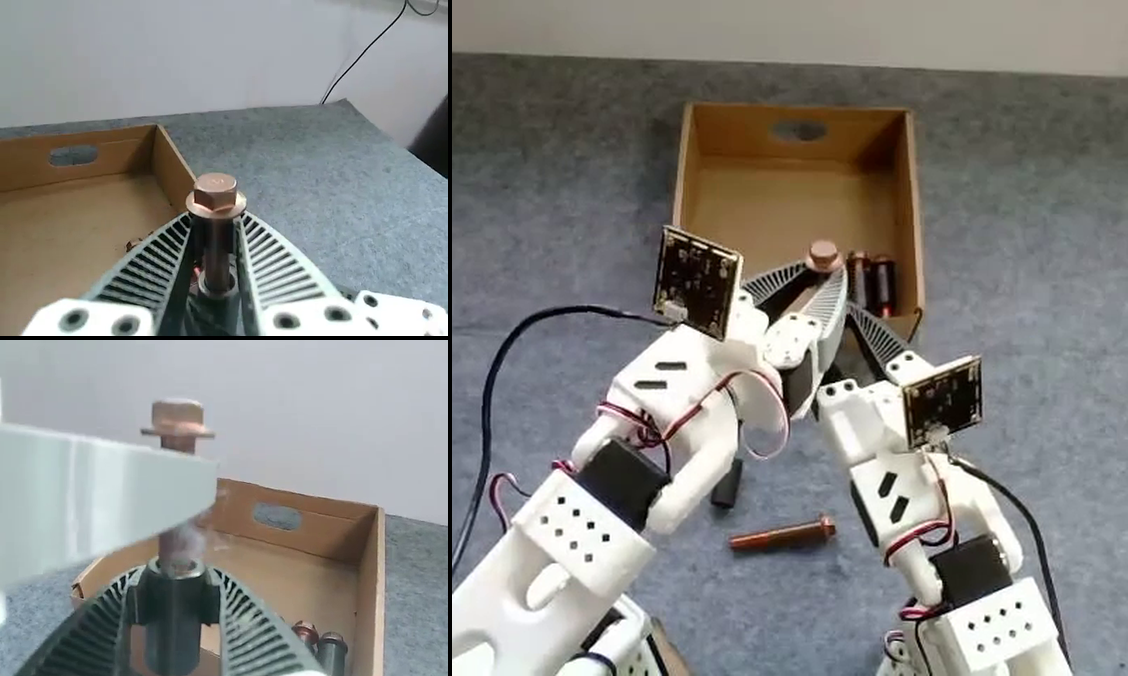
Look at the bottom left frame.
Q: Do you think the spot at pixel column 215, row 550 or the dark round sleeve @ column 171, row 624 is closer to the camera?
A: The dark round sleeve @ column 171, row 624.
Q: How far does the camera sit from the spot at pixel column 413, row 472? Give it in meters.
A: 0.405 m.
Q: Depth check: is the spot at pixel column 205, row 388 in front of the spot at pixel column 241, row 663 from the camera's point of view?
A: No.
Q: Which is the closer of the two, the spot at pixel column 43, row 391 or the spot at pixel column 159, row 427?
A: The spot at pixel column 159, row 427.
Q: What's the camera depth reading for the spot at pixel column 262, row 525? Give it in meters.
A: 0.377 m.
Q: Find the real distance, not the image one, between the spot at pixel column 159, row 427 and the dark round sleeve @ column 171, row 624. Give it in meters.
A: 0.059 m.
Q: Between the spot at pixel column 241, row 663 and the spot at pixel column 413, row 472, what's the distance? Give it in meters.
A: 0.388 m.
